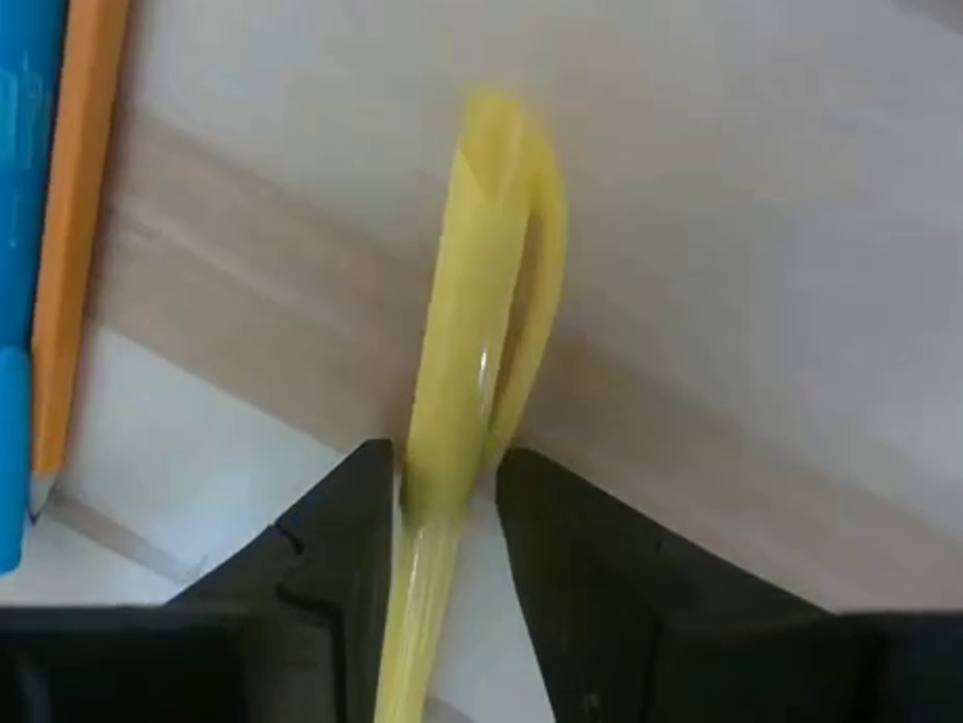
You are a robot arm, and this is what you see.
To be in line with the orange pencil, the fingertips should slide 0.05 metres to the left.
For the fingers to line up with the blue pen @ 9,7, the hand should shift 0.06 metres to the left.
Expressed in the hand's own frame, the displacement to the yellow marker @ 476,377 is 0.00 metres to the right, 0.02 metres up and 0.01 metres back.
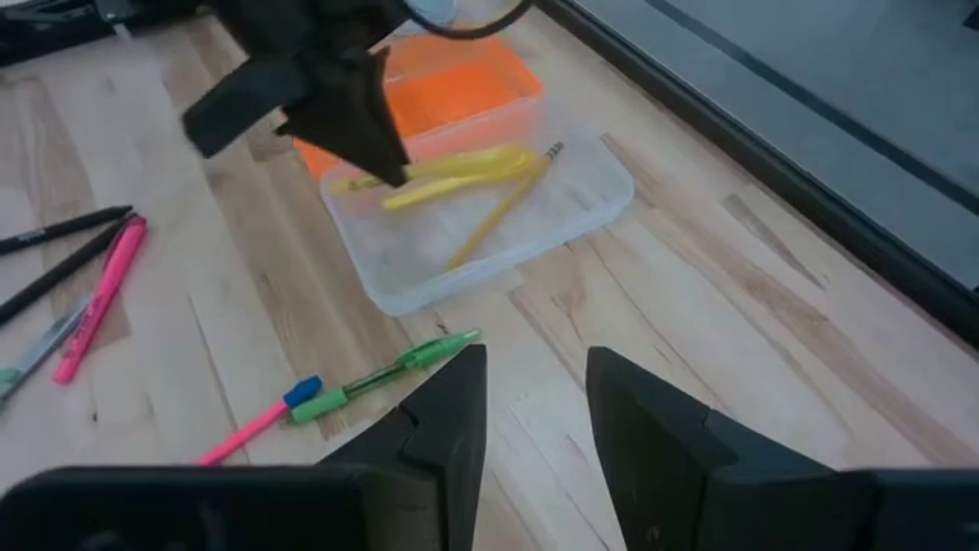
To be in line with the green pen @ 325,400, the fingertips should slide 0.12 metres to the left.
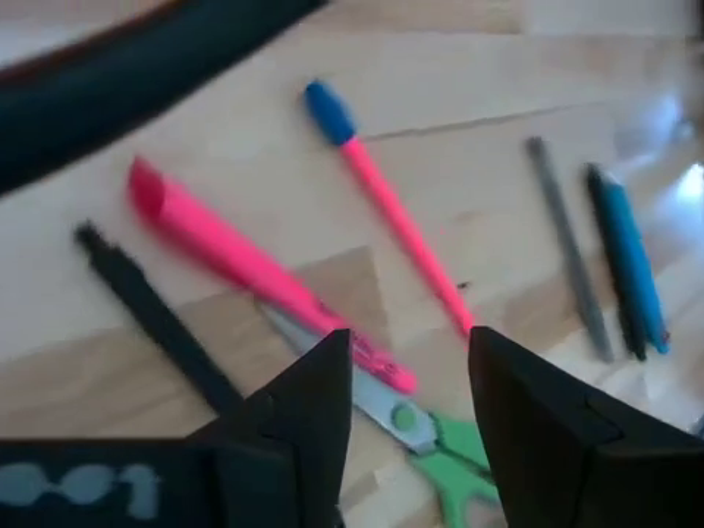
To be in line with the pink highlighter @ 172,211, the fingertips should slide 0.07 metres to the left.
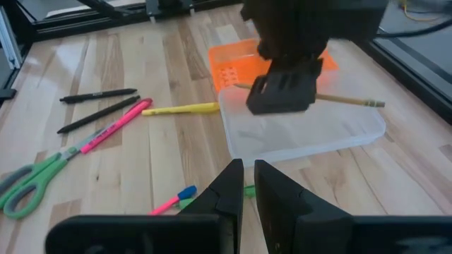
To be in line with the yellow marker @ 205,108, the fingertips should slide 0.05 metres to the left.
